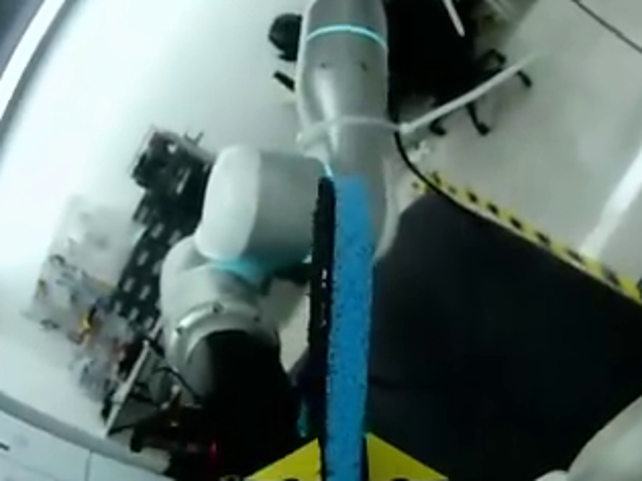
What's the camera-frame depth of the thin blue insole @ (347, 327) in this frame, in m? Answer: 0.078 metres
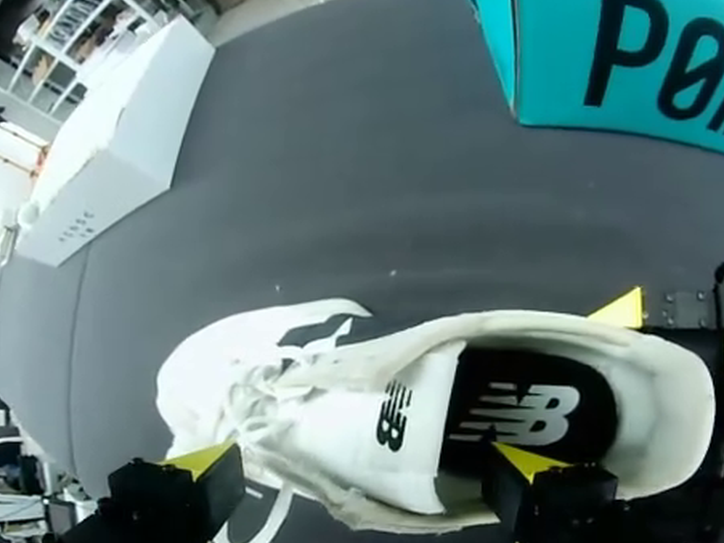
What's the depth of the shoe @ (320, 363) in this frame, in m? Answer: 0.119 metres
